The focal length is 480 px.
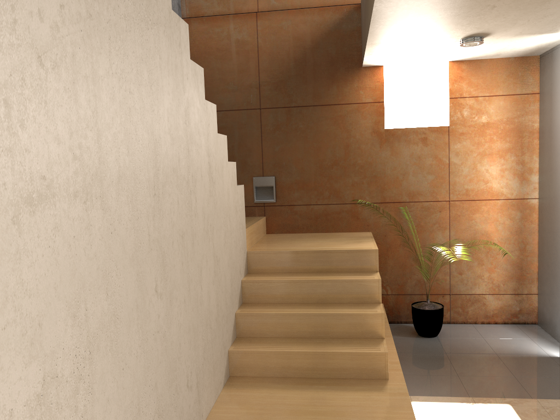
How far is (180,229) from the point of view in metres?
2.37

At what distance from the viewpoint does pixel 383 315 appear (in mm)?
3337

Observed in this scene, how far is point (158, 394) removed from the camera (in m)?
2.04

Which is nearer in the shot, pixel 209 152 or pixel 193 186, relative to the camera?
pixel 193 186

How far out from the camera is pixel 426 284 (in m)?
4.76

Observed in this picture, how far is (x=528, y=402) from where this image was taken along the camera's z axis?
3117mm

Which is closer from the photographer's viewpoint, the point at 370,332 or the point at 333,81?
the point at 370,332

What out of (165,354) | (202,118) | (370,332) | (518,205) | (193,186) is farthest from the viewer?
(518,205)

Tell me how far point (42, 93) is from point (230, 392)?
227 cm

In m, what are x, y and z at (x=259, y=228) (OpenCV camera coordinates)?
(-0.19, 0.17, 4.54)

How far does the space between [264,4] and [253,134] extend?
1.29 meters

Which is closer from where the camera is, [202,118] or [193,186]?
[193,186]

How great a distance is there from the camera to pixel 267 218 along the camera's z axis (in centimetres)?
491

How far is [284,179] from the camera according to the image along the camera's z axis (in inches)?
191

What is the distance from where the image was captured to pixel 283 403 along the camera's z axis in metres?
2.85

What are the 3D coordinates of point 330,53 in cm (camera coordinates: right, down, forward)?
(49, -151, 468)

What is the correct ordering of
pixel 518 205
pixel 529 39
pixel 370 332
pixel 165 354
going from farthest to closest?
pixel 518 205, pixel 529 39, pixel 370 332, pixel 165 354

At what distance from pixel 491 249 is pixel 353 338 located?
80.8 inches

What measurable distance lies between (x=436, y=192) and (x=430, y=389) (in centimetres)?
196

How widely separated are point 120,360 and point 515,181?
13.3ft

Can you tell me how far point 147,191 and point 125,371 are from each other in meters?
0.70

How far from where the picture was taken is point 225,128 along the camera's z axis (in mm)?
4885

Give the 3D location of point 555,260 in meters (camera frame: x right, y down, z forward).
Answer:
(2.39, 0.43, 4.21)
